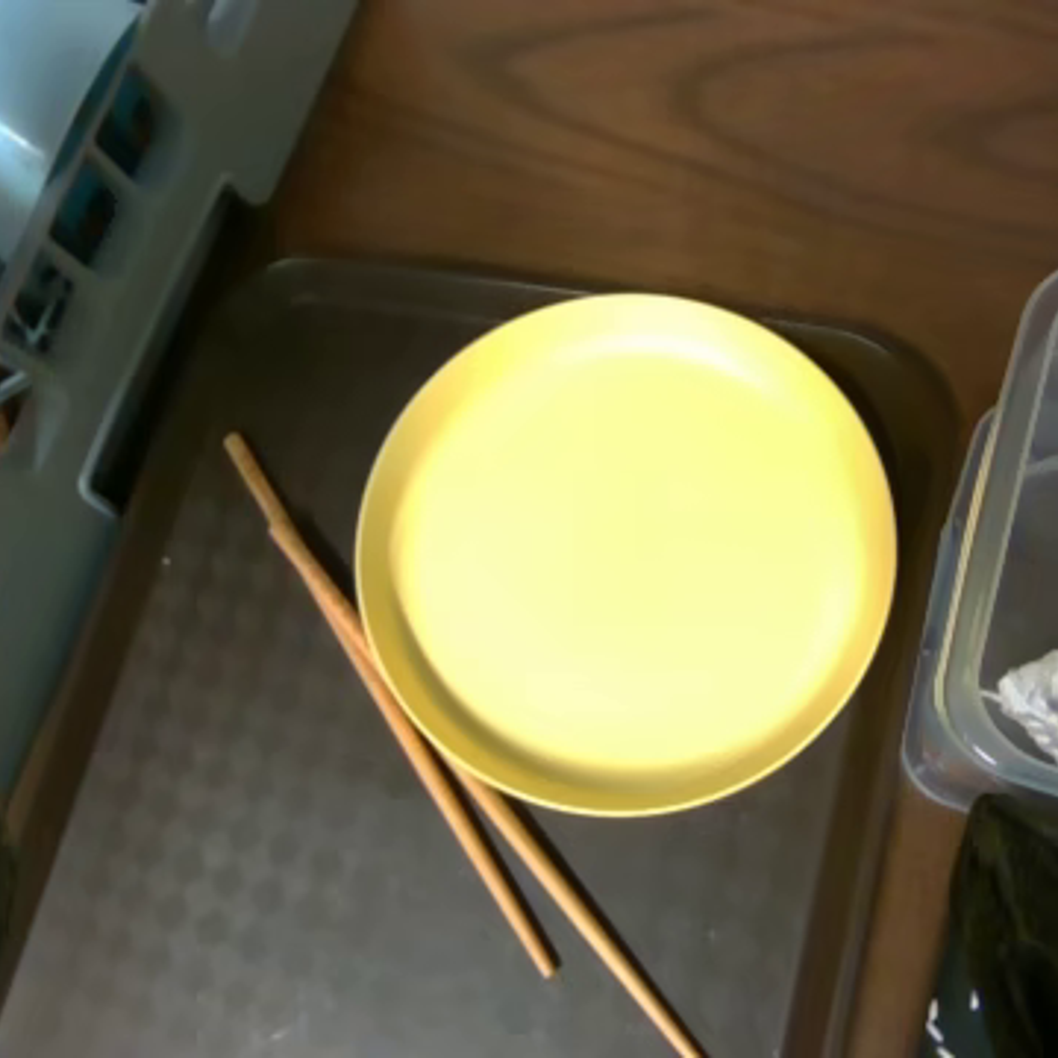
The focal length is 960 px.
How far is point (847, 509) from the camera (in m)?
0.329
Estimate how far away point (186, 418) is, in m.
0.404
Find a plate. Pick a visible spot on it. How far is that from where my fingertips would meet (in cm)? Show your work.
Where the fingertips would meet: at (468, 875), depth ≈ 9.5 cm
Plate: at (627, 539), depth ≈ 34.8 cm
Forward = object depth − fingertip depth = 34.8 − 9.5 = 25.3 cm
Right of the fingertips ≈ 5.7 cm
Down from the fingertips ≈ -3.0 cm
Total distance = √(forward² + right² + down²) = √(25.3² + 5.7² + (-3.0)²) = 26.1 cm
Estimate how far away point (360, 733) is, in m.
0.353
